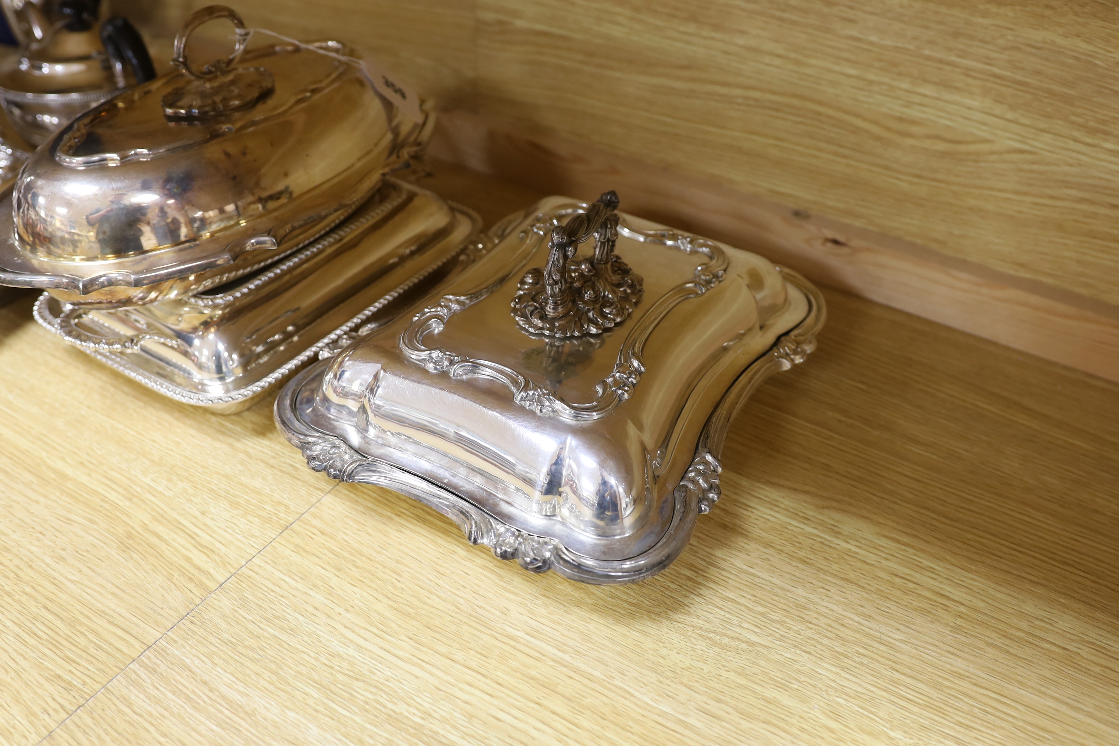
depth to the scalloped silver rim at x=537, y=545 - 21.3 in
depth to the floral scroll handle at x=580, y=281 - 23.4 in
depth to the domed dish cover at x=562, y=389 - 21.8 in
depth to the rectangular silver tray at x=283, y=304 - 25.8 in
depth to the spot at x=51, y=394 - 26.3 in
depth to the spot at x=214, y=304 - 24.9 in
